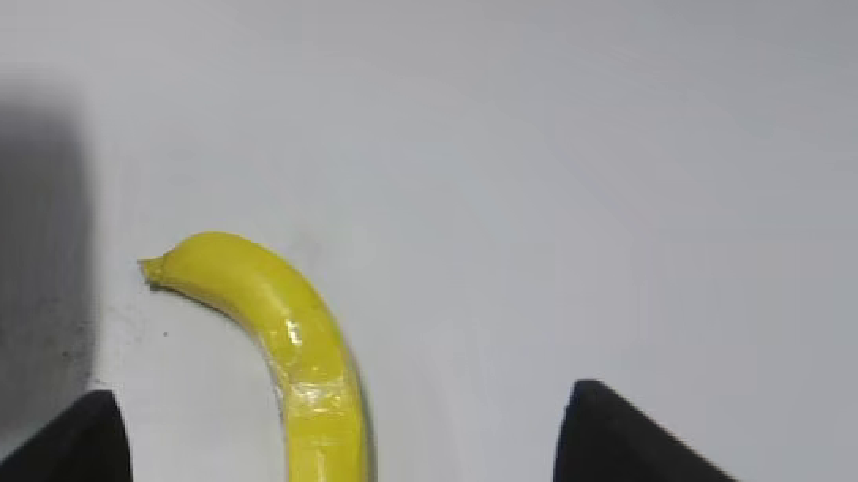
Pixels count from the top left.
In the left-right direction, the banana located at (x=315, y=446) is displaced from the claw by 0.4 in left.
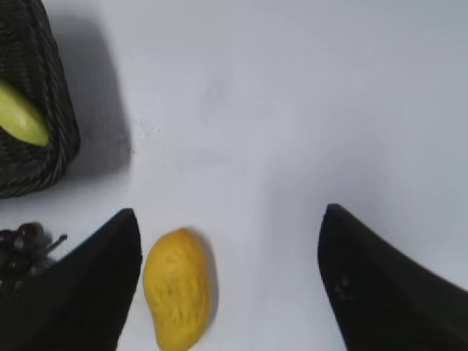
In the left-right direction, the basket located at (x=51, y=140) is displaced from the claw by 5.4 in left.
